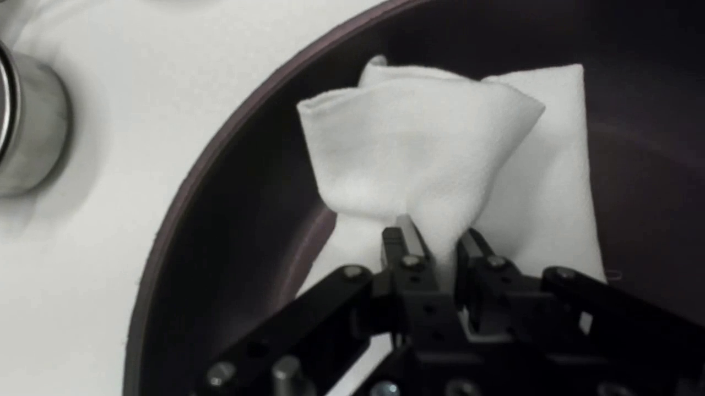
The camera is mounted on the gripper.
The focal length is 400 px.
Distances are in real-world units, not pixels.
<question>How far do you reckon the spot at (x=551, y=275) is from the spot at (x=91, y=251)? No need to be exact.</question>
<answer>roughly 248 millimetres</answer>
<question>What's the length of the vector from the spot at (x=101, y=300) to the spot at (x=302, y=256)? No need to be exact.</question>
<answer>roughly 133 millimetres</answer>
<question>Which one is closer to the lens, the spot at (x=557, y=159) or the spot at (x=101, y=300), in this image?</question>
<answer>the spot at (x=557, y=159)</answer>
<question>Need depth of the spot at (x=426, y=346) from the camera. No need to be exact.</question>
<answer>roughly 86 millimetres</answer>
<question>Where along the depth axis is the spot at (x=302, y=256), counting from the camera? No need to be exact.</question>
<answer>roughly 201 millimetres</answer>
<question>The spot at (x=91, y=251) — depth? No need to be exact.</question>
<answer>roughly 242 millimetres</answer>
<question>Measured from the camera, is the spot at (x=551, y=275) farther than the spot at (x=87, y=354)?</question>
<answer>no</answer>
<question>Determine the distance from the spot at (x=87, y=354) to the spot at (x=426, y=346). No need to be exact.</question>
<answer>roughly 238 millimetres</answer>
